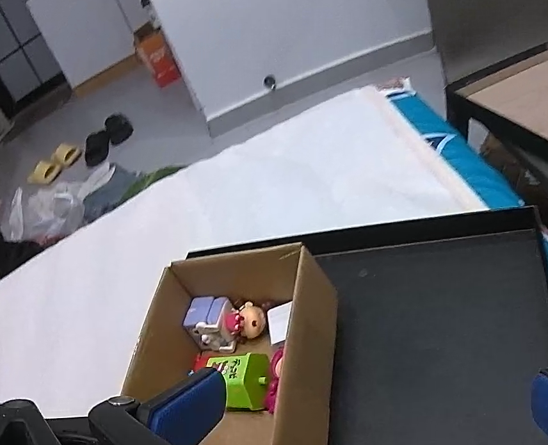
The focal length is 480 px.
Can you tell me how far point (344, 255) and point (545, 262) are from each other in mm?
218

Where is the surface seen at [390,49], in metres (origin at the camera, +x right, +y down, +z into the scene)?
(0.418, -0.667, 1.707)

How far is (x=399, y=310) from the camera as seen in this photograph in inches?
17.72

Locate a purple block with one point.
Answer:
(201, 313)

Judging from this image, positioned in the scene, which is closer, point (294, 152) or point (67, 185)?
point (294, 152)

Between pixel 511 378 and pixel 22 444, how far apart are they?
1.266 ft

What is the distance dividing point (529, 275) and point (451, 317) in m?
0.090

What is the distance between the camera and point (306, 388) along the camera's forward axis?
0.356m

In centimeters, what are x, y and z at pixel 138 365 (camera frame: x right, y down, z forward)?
(-12.6, 12.5, 40.8)

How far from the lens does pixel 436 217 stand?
470 millimetres

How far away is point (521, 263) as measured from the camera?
16.87 inches

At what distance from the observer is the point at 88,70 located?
265.9 cm

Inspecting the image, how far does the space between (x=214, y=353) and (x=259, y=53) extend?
136.2cm

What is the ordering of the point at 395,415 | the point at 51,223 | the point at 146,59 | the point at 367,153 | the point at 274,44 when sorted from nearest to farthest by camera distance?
the point at 395,415 < the point at 367,153 < the point at 51,223 < the point at 274,44 < the point at 146,59

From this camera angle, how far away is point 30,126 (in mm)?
2837

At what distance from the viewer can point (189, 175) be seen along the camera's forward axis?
77.2cm

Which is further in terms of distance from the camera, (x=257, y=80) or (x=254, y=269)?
(x=257, y=80)

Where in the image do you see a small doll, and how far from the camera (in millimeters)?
(249,321), 465 millimeters

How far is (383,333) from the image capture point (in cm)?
43.9

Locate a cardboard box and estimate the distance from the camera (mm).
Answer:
[313,347], 382 mm

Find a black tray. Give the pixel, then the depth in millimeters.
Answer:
(441, 347), 405 millimeters

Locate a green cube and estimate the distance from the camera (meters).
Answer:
(246,379), 0.401 meters
